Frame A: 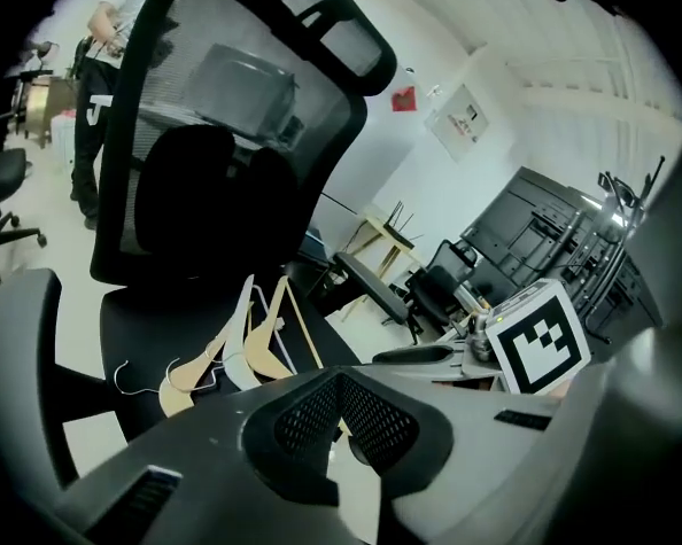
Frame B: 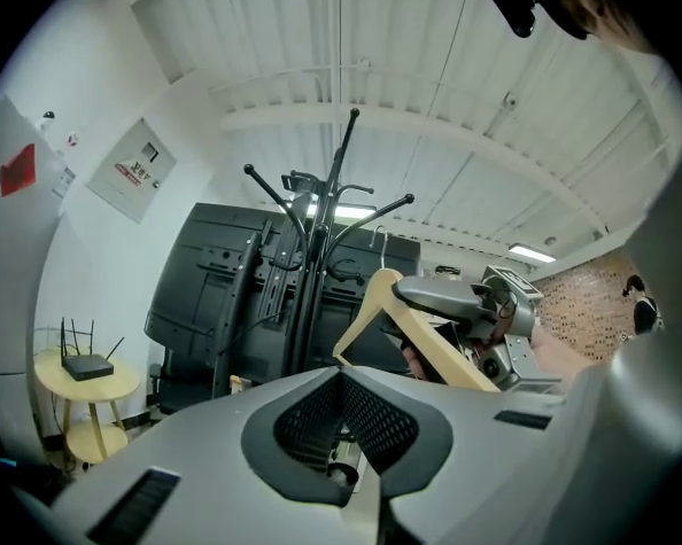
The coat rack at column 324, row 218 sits 38.6 centimeters from the camera.
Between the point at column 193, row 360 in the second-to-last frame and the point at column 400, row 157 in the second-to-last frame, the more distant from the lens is the point at column 400, row 157 in the second-to-last frame.
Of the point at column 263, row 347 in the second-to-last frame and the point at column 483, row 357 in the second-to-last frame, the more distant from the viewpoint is the point at column 263, row 347 in the second-to-last frame.
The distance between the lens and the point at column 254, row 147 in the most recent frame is 169.8 centimeters.
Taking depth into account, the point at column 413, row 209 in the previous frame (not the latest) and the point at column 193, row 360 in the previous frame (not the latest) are 172.0 centimeters apart.
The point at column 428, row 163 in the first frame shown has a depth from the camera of 123.7 centimeters.
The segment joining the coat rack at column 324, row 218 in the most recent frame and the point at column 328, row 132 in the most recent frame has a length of 169.5 centimeters.
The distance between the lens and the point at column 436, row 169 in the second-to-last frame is 127.2 centimeters.
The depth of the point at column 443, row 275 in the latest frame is 237.1 centimeters.
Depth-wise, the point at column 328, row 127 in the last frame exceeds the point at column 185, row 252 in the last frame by 78.3 centimeters.
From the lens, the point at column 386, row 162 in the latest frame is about 172.9 centimeters away.
